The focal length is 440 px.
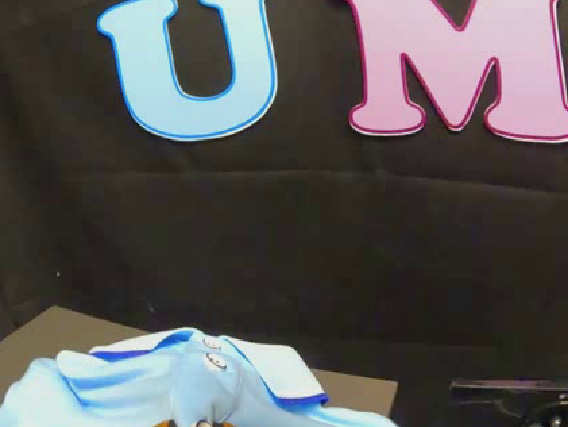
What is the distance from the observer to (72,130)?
800 mm

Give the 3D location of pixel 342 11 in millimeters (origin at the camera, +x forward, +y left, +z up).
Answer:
(595, -103, 353)

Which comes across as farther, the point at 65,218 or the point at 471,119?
the point at 65,218

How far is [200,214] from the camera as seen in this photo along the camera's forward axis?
0.80m

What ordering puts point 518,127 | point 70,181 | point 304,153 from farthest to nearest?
point 70,181
point 304,153
point 518,127

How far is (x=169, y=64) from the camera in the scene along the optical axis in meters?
0.69

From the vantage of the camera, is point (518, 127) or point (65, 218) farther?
point (65, 218)

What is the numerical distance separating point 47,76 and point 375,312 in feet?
2.78

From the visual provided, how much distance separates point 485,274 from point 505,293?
62mm

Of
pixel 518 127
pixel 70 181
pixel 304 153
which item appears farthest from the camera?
pixel 70 181

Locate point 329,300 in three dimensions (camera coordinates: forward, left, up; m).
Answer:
(0.803, -0.090, -0.185)

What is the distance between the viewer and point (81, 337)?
37.8 centimetres

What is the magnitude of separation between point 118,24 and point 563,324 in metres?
1.04

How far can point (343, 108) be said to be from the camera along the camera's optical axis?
66.1 centimetres

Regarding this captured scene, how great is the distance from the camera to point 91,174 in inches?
32.82

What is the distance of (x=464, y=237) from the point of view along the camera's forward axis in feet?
2.25

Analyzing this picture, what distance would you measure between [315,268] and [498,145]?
16.01 inches

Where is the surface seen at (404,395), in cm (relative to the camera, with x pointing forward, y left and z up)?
(84.4, -27.9, -43.9)

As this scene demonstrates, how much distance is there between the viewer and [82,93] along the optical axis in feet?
2.49

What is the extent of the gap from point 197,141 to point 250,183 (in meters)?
0.12

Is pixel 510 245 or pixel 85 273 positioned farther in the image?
pixel 85 273

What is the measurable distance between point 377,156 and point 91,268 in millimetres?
700

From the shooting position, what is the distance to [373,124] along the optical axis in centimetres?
65.9
